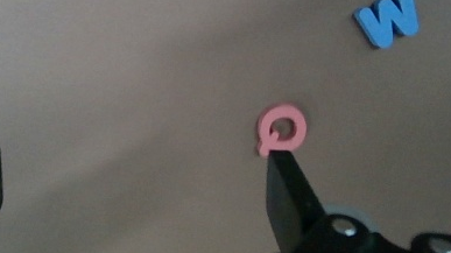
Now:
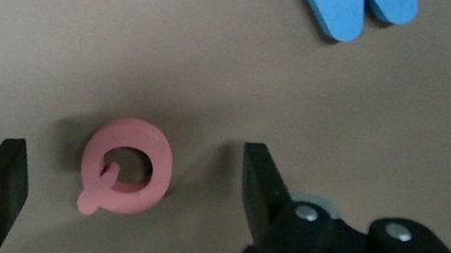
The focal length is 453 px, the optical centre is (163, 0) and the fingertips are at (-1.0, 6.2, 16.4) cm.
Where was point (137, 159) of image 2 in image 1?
[287, 123]
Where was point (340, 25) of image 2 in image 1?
[381, 39]
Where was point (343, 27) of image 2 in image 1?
[382, 40]
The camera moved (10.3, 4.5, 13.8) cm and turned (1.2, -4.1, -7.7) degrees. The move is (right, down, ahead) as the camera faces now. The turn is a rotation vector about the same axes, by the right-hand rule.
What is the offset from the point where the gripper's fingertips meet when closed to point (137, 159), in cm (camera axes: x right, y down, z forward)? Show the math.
Match in image 1: (287, 123)
Lens distortion: small
Without the rotation = (287, 123) rotated by (-1.2, 4.1, 7.7) degrees = (304, 154)
Disparity in x = 304 - 137 = 167 px
Pixels from centre = 304 - 163 = 141 px
Depth = (focal length * move right - pixels from centre * move ahead) / disparity = (453 * 10.3 - 141 * 13.8) / 167 = (4665.9 - 1945.8) / 167 = 2720.1 / 167 = 16.3 cm
Right of the camera = (x - centre x) * depth / focal length = (137 - 163) * 16.3 / 453 = -0.9 cm
Down from the camera = (y - centre y) * depth / focal length = (159 - 0) * 16.3 / 453 = 5.7 cm
Offset = (right, down, depth) - fingertips = (-0.9, 5.7, 16.3) - (-1.0, 6.2, 16.4) = (0.1, -0.5, -0.1) cm
Would the fingertips close on that exact spot? yes
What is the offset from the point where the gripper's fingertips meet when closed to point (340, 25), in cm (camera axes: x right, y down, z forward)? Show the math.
Match in image 1: (381, 39)
Lens distortion: small
Without the rotation = (381, 39) rotated by (-1.2, 4.1, 7.7) degrees = (415, 83)
Disparity in x = 415 - 340 = 75 px
Pixels from centre = 415 - 163 = 252 px
Depth = (focal length * move right - pixels from centre * move ahead) / disparity = (453 * 10.3 - 252 * 13.8) / 75 = (4665.9 - 3477.6) / 75 = 1188.3 / 75 = 15.8 cm
Right of the camera = (x - centre x) * depth / focal length = (340 - 163) * 15.8 / 453 = 6.2 cm
Down from the camera = (y - centre y) * depth / focal length = (25 - 0) * 15.8 / 453 = 0.9 cm
Offset = (right, down, depth) - fingertips = (6.2, 0.9, 15.8) - (-1.0, 6.2, 16.4) = (7.2, -5.3, -0.6) cm
Would the fingertips close on that exact spot? no
